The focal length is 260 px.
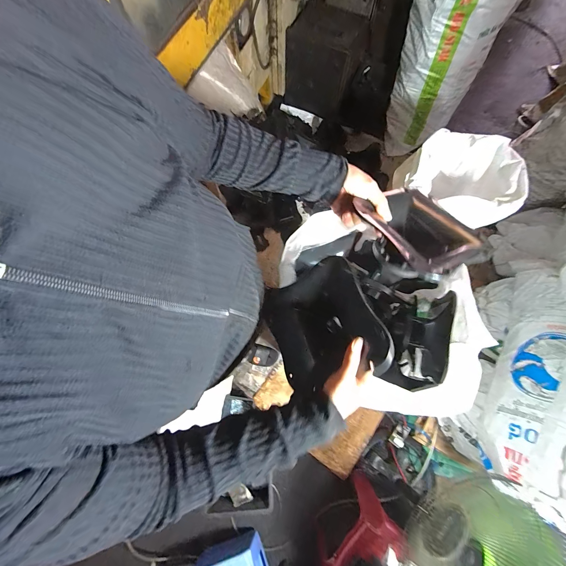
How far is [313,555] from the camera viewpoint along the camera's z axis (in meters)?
1.029

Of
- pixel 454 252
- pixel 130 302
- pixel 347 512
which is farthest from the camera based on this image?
pixel 347 512

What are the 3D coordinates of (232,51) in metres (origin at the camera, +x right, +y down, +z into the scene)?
(-0.225, -1.030, 1.175)

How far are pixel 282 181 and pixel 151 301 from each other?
0.999ft

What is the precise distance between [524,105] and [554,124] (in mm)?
866

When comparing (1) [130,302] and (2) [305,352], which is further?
(2) [305,352]

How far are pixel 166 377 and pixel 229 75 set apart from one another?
1.487 m

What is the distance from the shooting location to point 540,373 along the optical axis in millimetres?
837

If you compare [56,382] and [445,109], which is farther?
[445,109]

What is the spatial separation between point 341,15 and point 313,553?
2429 millimetres

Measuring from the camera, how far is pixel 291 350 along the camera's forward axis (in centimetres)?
45.4

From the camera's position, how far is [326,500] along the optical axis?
114.4cm

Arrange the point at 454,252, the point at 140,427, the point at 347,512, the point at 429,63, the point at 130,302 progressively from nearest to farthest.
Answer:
1. the point at 130,302
2. the point at 140,427
3. the point at 454,252
4. the point at 347,512
5. the point at 429,63

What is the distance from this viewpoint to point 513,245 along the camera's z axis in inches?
50.55

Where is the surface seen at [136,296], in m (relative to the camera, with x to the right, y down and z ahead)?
(-0.106, 0.010, 0.190)

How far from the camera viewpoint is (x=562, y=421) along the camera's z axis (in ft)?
2.038

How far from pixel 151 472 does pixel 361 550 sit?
0.947 m

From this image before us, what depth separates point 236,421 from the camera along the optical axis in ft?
1.164

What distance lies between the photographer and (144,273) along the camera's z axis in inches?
7.72

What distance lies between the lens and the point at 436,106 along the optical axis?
1413 mm

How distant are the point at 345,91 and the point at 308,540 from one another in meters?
2.191

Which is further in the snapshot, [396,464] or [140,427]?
[396,464]

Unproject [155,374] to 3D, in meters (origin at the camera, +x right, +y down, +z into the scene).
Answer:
(-0.106, 0.075, 0.218)
